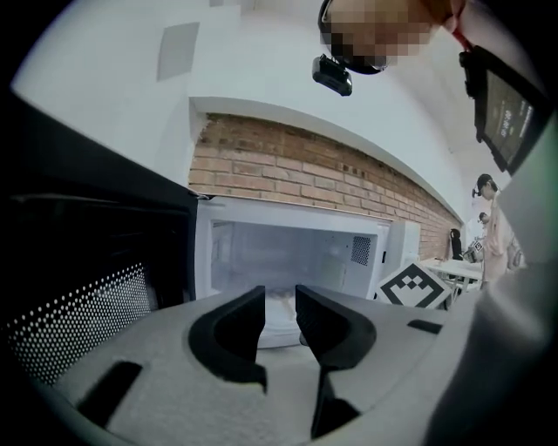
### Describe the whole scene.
A gripper with two black fingers points toward an open white microwave, with its dark door swung out to the left. Behind it is a white wall with a strip of brick, and a black-and-white patterned marker stands to the right. People are visible in the background on the right, and part of a person with a blurred face appears at the top.

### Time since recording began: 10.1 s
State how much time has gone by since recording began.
10.1 s have gone by since recording began.

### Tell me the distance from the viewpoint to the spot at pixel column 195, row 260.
approx. 14.3 cm

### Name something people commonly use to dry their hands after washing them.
A towel

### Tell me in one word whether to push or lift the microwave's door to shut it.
Push

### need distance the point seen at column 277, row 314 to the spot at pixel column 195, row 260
approx. 18.7 cm

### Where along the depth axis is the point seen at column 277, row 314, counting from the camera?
approx. 22.7 cm

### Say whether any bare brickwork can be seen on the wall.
Yes, it can.

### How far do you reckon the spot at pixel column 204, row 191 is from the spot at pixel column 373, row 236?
approx. 55.8 cm

